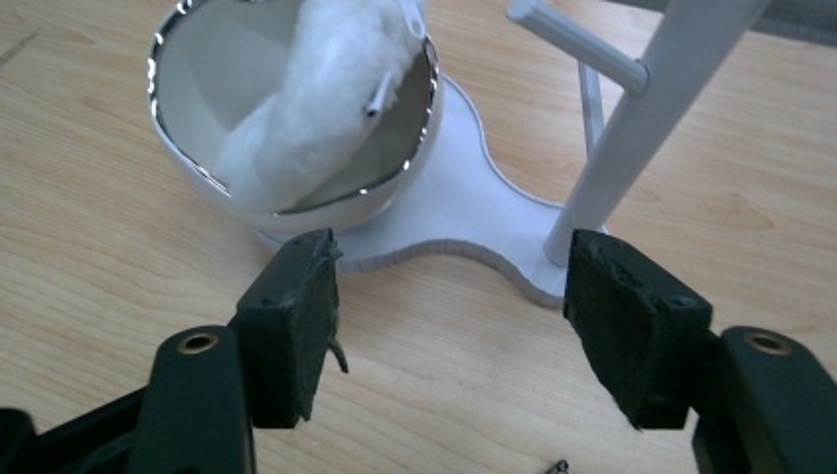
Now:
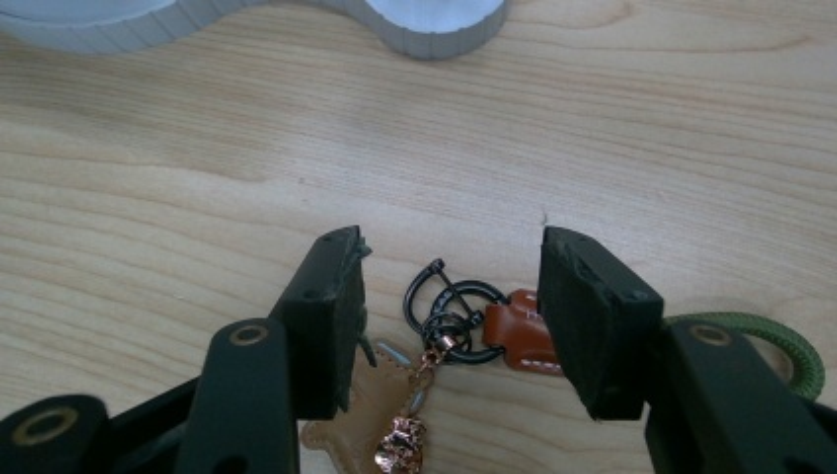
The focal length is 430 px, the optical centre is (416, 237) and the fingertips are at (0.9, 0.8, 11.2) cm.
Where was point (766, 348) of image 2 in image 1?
out of view
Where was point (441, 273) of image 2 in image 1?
[565, 471]
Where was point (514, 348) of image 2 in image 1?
out of view
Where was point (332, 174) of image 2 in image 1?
[483, 382]
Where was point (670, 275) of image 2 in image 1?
out of view
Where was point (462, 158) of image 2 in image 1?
[576, 383]
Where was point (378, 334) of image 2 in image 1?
out of view
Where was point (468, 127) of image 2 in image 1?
[579, 359]
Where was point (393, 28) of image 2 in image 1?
[528, 283]
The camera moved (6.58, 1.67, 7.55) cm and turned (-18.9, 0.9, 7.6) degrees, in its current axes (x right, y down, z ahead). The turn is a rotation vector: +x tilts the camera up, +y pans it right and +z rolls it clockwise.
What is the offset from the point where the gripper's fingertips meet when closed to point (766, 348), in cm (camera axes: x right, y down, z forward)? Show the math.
Match in image 1: out of view, so can't triangulate
Estimated depth ≈ 14.2 cm
Right of the camera = (x − centre x) × depth / focal length = (766 − 416) × 14.2 / 430 = 11.6 cm
Down from the camera = (y − centre y) × depth / focal length = (348 − 237) × 14.2 / 430 = 3.7 cm
Offset = (right, down, depth) − fingertips = (11.6, 3.7, 14.2) − (0.9, 0.8, 11.2) = (10.7, 2.9, 3.0) cm
Between the fingers? no
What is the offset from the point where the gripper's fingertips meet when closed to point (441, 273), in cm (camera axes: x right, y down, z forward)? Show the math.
Match in image 1: (565, 471)
Lens distortion: small
Corrected for the turn = (565, 471) rotated by (18.9, -0.9, -7.6) degrees = (560, 292)
Disparity in x = 560 − 441 = 119 px
Pixels from centre = 560 − 416 = 144 px
Depth = (focal length × move right − pixels from centre × move ahead) / disparity = (430 × 6.58 − 144 × 7.55) / 119 = (2829.4 − 1087.2) / 119 = 1742.2 / 119 = 14.6 cm
Right of the camera = (x − centre x) × depth / focal length = (441 − 416) × 14.6 / 430 = 0.8 cm
Down from the camera = (y − centre y) × depth / focal length = (273 − 237) × 14.6 / 430 = 1.2 cm
Offset = (right, down, depth) − fingertips = (0.8, 1.2, 14.6) − (0.9, 0.8, 11.2) = (-0.1, 0.4, 3.4) cm
Between the fingers? no
